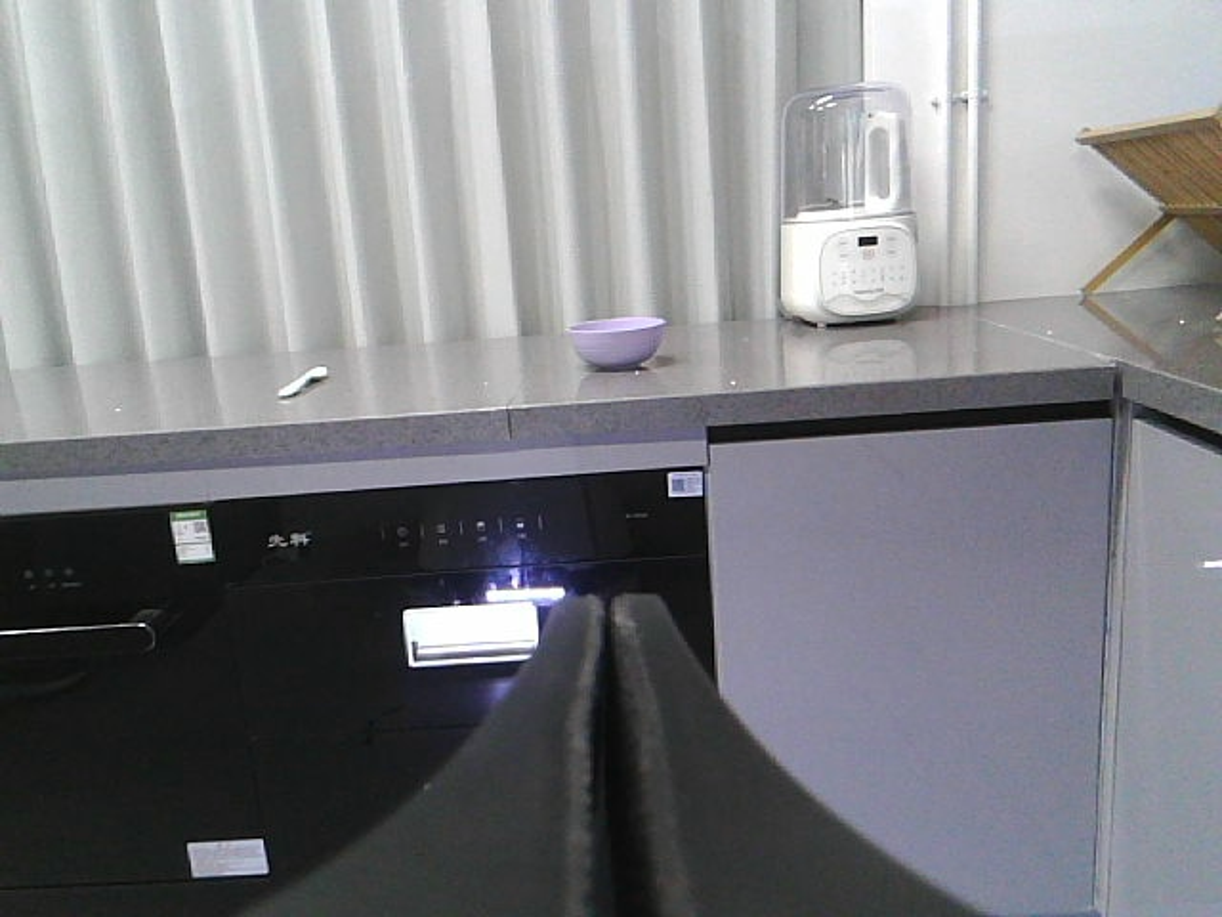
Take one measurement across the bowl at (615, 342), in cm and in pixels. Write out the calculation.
Actual size ≈ 11.4 cm
Endpoints: (573, 342), (659, 342)
Size in pixels = 659 − 573 = 86 px
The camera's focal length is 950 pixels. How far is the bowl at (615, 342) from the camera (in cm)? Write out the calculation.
Depth = focal length × actual size / size in pixels = 950 × 11.4 / 86 = 125.9 cm
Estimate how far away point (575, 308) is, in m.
1.705
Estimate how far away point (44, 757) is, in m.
1.204
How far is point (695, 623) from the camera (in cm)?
114.4
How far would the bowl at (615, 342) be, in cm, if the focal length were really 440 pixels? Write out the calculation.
Depth = focal length × actual size / size in pixels = 440 × 11.4 / 86 = 58.3 cm
